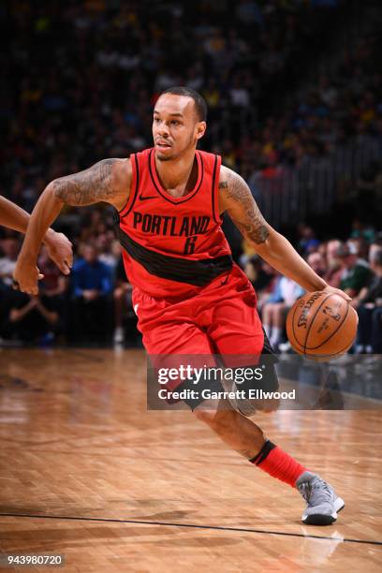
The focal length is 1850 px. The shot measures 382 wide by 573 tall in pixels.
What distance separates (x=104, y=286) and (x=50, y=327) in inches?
36.2

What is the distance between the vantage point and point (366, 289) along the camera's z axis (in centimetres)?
1930

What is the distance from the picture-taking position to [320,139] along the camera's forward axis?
29.8 meters

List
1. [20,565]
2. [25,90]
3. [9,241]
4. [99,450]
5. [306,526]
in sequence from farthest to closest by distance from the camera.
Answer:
[25,90] → [9,241] → [99,450] → [306,526] → [20,565]

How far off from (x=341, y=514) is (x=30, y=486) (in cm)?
185

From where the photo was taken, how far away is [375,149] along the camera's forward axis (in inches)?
1091

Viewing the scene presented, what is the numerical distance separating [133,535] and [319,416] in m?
6.83

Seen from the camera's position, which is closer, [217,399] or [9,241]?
[217,399]

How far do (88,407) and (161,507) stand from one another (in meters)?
6.21

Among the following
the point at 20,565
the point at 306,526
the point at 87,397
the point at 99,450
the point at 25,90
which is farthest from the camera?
the point at 25,90

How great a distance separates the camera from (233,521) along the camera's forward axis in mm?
8234

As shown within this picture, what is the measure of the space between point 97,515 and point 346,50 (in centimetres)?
2702

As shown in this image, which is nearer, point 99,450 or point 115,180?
point 115,180

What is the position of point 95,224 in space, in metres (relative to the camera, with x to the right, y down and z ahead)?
(-1.35, -0.88, 26.09)

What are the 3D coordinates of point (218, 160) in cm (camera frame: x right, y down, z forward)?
(13, -58, 855)

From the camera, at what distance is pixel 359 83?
31516 millimetres

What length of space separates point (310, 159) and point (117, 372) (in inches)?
386

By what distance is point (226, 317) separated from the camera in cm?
848

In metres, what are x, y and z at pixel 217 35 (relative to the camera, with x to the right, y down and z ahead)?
(0.52, -4.86, 35.78)

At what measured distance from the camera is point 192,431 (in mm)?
13117

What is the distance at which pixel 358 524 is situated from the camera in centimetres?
809

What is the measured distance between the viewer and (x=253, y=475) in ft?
33.5
